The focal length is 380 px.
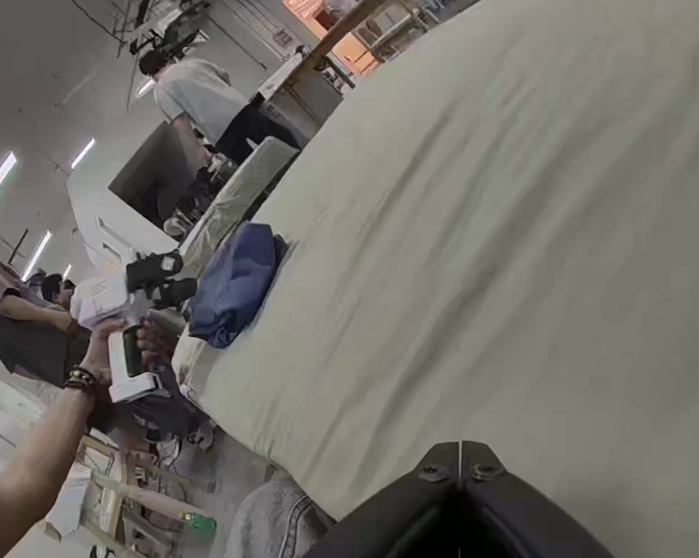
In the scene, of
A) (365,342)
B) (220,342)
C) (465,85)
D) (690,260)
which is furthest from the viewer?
(220,342)

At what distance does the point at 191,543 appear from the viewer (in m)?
1.45

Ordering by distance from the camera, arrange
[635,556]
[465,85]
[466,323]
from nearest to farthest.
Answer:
[635,556], [466,323], [465,85]

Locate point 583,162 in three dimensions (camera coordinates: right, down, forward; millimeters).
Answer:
(131, -70, 181)

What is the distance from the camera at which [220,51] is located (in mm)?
6872

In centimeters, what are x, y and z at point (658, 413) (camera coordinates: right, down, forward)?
(9.6, 4.5, 8.7)

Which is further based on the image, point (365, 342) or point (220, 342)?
point (220, 342)

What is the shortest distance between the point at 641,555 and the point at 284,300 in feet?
1.33

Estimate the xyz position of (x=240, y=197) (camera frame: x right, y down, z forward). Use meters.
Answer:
(-0.591, -0.424, 1.965)

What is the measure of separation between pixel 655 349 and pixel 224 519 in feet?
5.56

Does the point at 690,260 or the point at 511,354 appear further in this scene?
the point at 511,354

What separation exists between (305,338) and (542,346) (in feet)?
0.76

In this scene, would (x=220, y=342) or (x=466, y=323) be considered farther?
(x=220, y=342)

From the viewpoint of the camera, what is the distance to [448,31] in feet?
2.66

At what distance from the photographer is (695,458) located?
69 mm

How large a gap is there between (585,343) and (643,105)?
0.16 m

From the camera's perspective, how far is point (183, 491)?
1844mm

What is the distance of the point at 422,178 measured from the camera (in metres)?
0.34

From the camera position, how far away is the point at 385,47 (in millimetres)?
2849

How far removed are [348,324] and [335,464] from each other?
10.7 centimetres

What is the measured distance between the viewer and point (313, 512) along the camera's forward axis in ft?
0.82

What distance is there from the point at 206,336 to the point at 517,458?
528 mm

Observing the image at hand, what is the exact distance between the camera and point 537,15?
0.41 m
